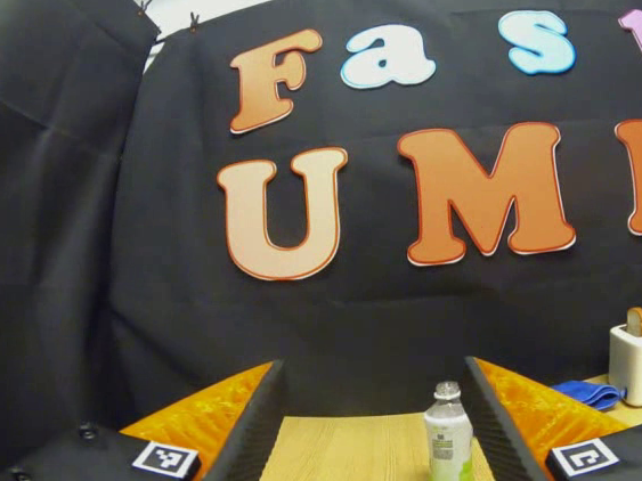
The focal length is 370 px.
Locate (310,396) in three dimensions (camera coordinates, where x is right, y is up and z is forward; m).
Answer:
(-0.031, -0.372, 0.704)

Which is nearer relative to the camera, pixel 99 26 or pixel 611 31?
pixel 611 31

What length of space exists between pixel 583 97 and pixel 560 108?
77mm

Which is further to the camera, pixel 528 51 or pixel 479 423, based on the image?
pixel 528 51

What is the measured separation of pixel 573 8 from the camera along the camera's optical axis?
1.994 ft

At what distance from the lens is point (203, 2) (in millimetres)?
1176

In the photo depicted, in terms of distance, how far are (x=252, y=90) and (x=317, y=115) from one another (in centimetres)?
23.1

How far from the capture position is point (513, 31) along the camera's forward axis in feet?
2.190

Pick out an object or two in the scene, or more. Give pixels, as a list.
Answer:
- clear water bottle (448, 442)

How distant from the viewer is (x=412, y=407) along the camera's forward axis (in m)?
0.665

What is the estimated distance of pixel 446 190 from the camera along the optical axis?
0.656 m

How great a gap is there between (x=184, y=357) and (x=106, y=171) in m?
0.574

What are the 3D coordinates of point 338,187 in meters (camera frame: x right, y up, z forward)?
(0.034, 0.121, 0.729)

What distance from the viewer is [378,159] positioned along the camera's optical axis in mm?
712

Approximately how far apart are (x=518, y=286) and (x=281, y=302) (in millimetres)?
468

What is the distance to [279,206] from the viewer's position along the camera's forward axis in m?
0.766

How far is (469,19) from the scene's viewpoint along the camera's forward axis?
71.3 centimetres

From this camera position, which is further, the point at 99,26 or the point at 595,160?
the point at 99,26
